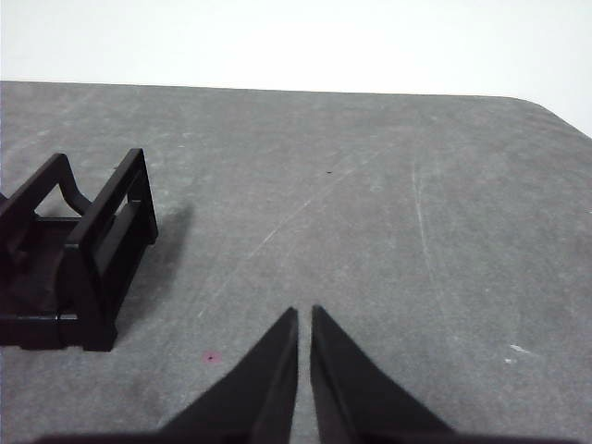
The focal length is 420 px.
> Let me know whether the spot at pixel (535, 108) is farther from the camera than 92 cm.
no
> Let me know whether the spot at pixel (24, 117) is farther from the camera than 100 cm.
no
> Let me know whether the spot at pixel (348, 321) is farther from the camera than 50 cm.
no
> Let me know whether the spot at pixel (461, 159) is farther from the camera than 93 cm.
no
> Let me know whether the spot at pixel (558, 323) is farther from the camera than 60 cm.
no
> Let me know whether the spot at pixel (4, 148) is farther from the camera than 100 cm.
no
